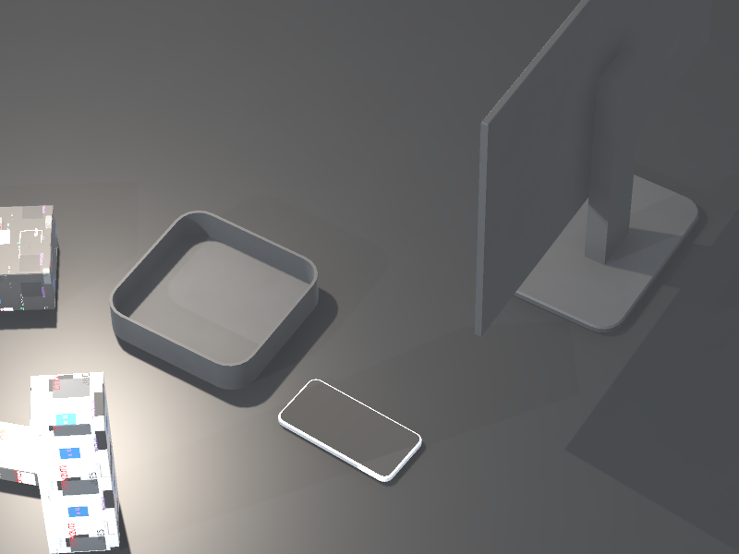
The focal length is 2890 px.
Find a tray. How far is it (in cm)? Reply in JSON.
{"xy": [214, 299], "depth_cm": 313.2}
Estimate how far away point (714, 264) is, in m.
3.163
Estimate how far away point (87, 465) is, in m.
2.810
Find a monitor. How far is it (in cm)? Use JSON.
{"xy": [579, 166], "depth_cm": 302.3}
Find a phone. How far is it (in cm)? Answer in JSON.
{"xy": [350, 430], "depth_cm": 300.5}
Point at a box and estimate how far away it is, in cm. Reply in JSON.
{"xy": [75, 462], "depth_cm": 280.4}
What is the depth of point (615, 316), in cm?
310.2
